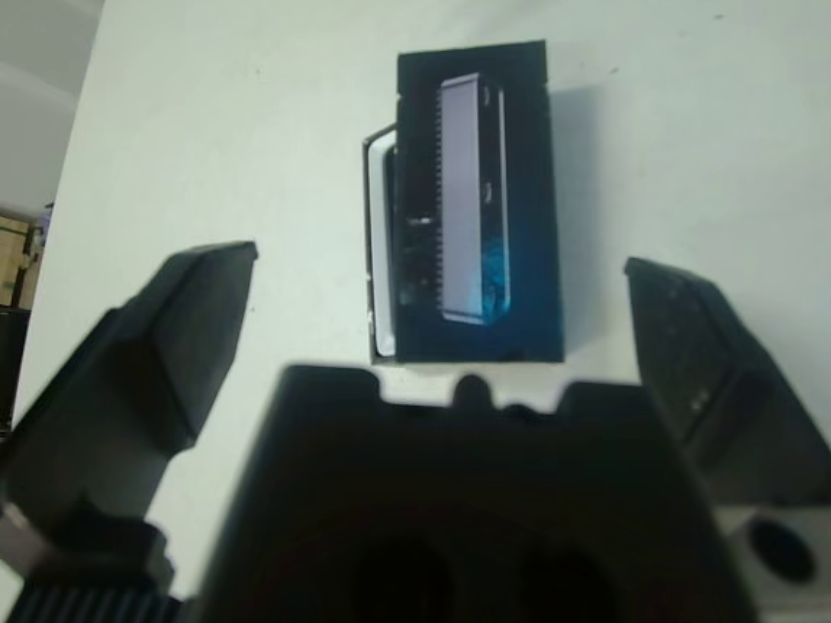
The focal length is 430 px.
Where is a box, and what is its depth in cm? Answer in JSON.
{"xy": [459, 177], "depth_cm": 14.4}
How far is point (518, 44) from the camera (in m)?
0.146
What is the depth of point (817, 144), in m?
0.121
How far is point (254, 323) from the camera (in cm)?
24.9
